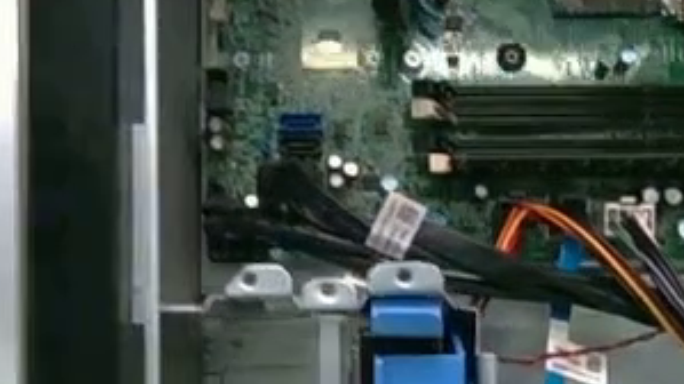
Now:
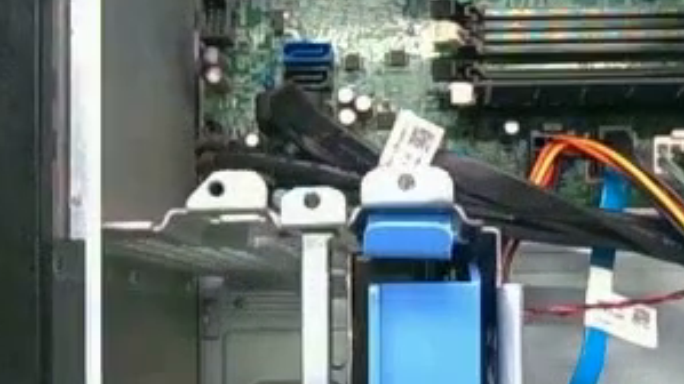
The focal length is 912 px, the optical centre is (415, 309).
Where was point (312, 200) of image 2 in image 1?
[328, 288]
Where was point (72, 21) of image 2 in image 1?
[133, 146]
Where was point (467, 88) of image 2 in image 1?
[444, 159]
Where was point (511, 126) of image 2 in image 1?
[480, 190]
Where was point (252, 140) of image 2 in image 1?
[252, 201]
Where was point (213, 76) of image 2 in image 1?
[216, 143]
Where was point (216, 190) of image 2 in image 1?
[249, 281]
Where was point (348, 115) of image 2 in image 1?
[338, 179]
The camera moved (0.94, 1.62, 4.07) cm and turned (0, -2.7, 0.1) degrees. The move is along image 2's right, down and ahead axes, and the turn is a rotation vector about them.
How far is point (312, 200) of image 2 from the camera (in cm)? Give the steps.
In image 1: (328, 288)
Lens distortion: small
Corrected for the turn = (328, 288) rotated by (0, 2.7, -0.1) degrees = (371, 288)
Disparity in y = 288 - 200 = 88 px
Pixels from centre = 288 - 309 = -21 px
Depth = (focal length · move down - pixels from centre · move ahead) / disparity = (912 · 1.62 - (-21) · 4.07) / 88 = (1477.44 - (-85.47)) / 88 = 1562.91 / 88 = 17.8 cm
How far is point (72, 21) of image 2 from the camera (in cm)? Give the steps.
In image 1: (133, 146)
Lens distortion: small
Corrected for the turn = (133, 146) rotated by (0, 2.7, -0.1) degrees = (179, 149)
Disparity in y = 149 - 21 = 128 px
Pixels from centre = 149 - 309 = -160 px
Depth = (focal length · move down - pixels from centre · move ahead) / disparity = (912 · 1.62 - (-160) · 4.07) / 128 = (1477.44 - (-651.2)) / 128 = 2128.64 / 128 = 16.6 cm
